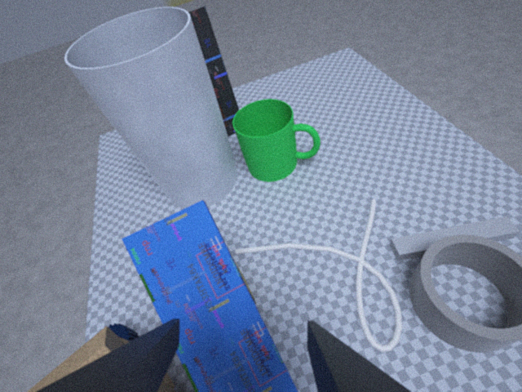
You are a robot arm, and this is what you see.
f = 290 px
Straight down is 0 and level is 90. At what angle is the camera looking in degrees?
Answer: approximately 40 deg
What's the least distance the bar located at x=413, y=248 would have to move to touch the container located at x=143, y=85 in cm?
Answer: approximately 22 cm
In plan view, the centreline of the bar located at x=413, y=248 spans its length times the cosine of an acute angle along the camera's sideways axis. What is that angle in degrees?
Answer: approximately 7 deg
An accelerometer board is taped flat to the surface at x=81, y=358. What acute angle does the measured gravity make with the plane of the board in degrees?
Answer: approximately 55 deg
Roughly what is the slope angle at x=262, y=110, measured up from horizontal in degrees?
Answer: approximately 90 deg
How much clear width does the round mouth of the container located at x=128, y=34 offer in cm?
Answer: approximately 12 cm
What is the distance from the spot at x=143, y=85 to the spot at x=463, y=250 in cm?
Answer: approximately 34 cm
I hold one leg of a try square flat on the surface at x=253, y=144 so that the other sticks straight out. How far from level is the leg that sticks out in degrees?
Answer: approximately 0 deg
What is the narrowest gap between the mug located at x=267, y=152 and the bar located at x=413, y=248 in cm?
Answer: approximately 15 cm
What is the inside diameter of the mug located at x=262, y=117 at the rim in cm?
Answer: approximately 8 cm
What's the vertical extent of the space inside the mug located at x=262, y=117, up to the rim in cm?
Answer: approximately 8 cm
